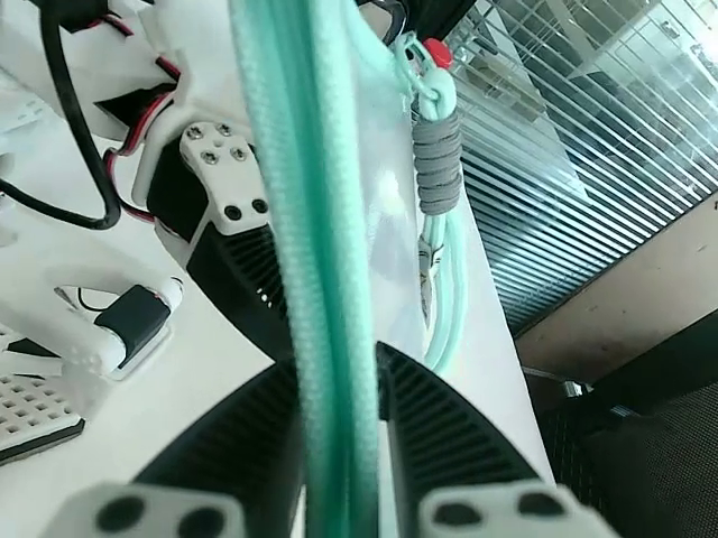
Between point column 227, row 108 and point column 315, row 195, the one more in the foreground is point column 315, row 195.
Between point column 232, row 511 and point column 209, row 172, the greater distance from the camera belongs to point column 209, row 172.
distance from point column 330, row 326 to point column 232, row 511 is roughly 3.8 cm
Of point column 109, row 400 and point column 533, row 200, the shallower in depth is point column 109, row 400.
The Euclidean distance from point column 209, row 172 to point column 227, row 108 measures 2.6 cm.
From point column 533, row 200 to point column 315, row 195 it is 112.3 cm.
